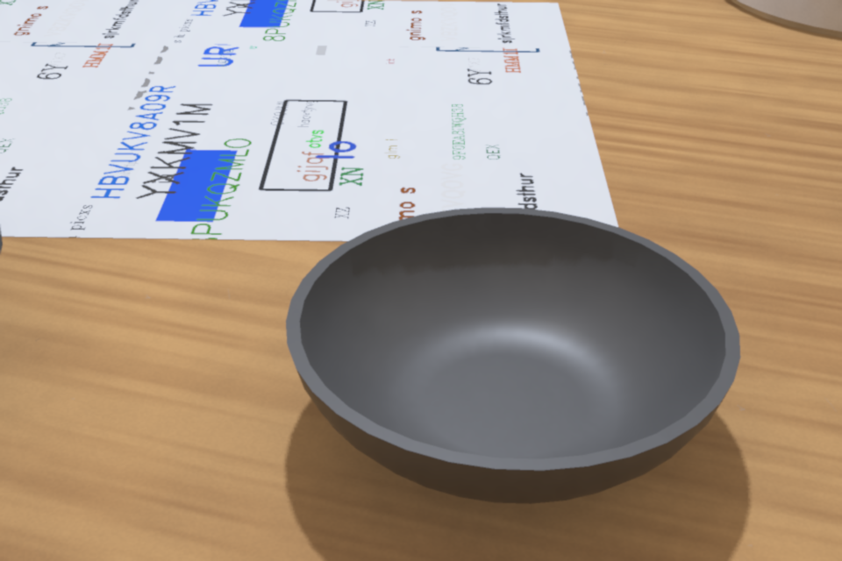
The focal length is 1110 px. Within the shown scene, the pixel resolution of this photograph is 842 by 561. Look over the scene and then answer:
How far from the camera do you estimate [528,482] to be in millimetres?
203

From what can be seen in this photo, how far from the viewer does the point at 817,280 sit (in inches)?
12.07

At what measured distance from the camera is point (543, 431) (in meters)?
0.25

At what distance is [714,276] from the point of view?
30.8 cm

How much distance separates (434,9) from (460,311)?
246 mm

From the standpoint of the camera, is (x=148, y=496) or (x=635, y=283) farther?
(x=635, y=283)

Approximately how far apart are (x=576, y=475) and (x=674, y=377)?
0.06m

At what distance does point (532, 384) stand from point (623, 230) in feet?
0.15

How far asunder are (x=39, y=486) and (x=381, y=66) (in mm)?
244

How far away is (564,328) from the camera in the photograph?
275 millimetres

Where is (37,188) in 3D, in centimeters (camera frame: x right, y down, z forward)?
(-12.0, -2.9, 34.7)

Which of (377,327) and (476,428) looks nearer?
(476,428)

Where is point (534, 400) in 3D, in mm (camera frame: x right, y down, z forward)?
(26, 28, 255)

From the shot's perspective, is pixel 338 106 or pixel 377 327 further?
pixel 338 106

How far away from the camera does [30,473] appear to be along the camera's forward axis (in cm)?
23.9

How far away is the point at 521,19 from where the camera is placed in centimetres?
47.9

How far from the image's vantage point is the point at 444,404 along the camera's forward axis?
0.25m

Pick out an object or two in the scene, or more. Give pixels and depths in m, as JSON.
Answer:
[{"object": "bowl", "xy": [512, 351], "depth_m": 0.271}]
